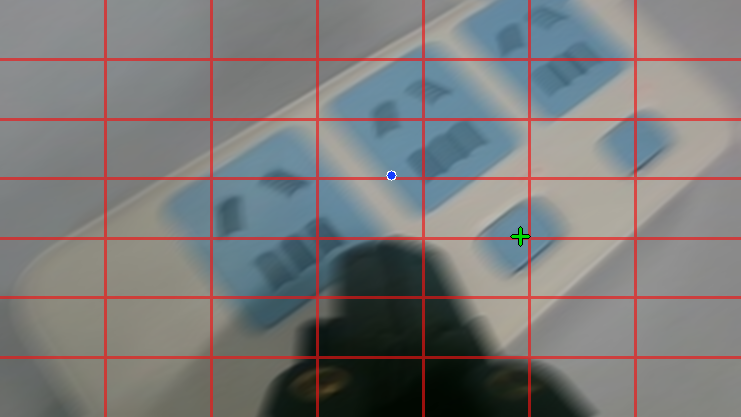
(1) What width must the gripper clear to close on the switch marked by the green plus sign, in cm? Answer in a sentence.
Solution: My estimate is 1.1 centimeters.
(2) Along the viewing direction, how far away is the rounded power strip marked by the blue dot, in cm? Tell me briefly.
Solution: Close to 12.5 centimeters.
